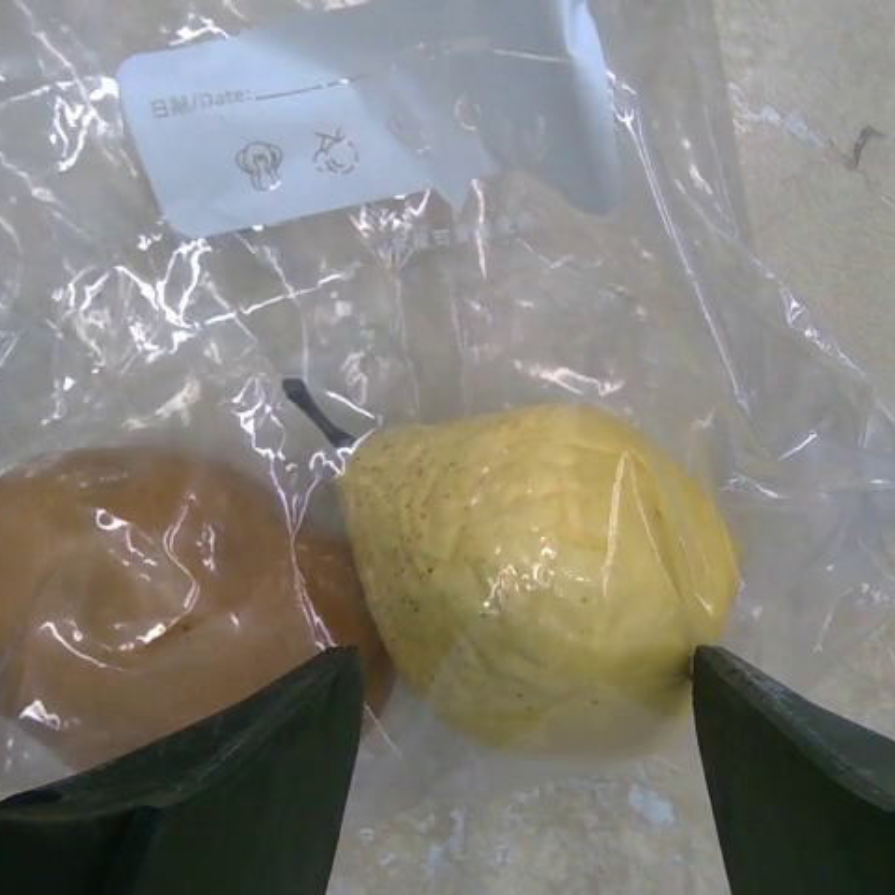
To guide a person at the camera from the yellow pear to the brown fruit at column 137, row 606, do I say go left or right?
left
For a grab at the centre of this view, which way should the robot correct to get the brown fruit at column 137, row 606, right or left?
left
